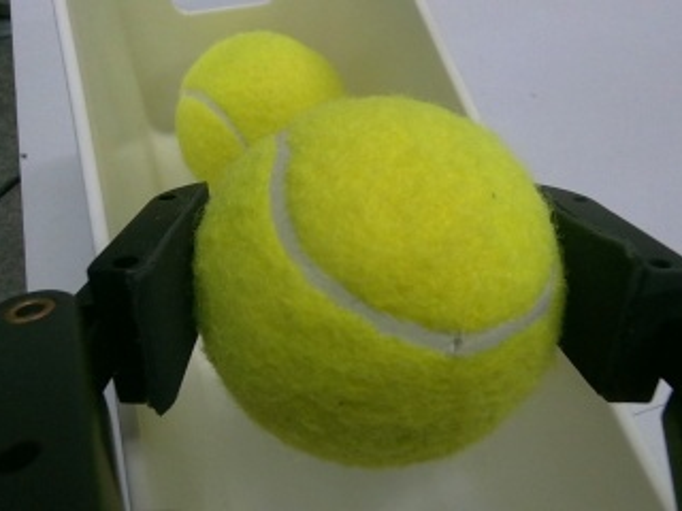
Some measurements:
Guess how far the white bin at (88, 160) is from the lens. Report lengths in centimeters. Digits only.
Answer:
10.2
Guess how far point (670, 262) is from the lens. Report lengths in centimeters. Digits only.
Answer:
7.2
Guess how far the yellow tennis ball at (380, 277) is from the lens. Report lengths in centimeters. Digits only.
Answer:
5.4
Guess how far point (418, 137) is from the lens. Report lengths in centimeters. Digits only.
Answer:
6.1
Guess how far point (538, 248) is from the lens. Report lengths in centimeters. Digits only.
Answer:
6.2
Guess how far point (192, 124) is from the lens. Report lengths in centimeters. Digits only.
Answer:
15.2
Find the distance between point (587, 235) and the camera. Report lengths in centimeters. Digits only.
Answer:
8.2
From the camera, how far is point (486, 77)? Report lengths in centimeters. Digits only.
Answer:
25.0
